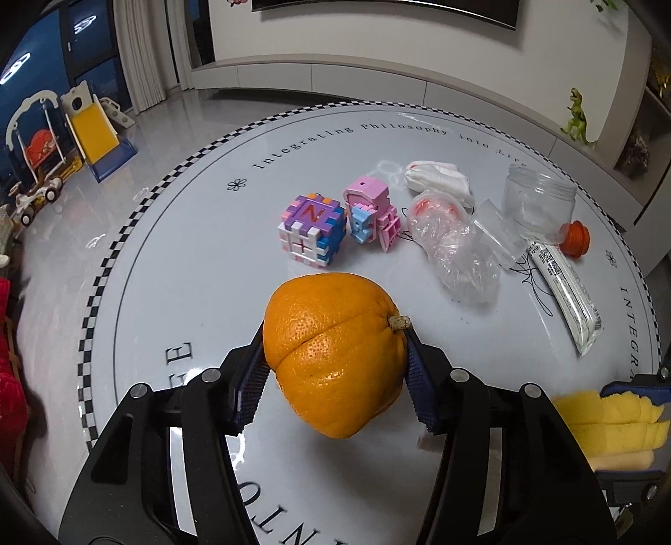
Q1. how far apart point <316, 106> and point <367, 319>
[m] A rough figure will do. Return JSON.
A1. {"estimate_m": 0.46}

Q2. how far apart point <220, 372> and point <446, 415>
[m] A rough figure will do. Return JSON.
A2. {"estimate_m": 0.07}

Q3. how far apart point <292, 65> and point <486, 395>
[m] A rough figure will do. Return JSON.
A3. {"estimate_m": 1.65}

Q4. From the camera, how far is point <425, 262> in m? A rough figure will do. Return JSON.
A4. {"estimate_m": 0.21}

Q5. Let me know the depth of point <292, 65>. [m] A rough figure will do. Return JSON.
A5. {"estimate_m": 1.14}

